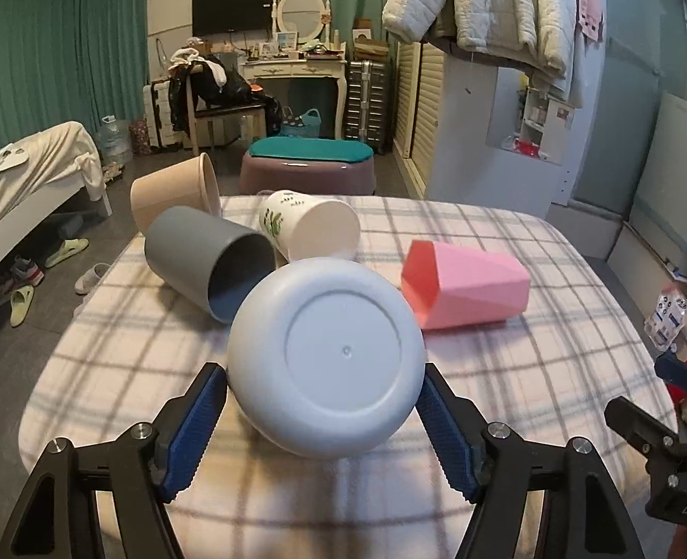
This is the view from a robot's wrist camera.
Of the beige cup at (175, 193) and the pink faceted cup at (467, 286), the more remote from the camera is the beige cup.
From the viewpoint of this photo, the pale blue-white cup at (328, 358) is 3.7 inches away.
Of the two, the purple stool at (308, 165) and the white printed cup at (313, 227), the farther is the purple stool.
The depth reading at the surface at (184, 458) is 2.6 inches.
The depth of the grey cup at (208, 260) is 7.6 inches.
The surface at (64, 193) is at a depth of 39.6 inches.
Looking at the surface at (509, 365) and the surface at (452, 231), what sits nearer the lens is the surface at (509, 365).
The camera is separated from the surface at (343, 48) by 75.6 inches.
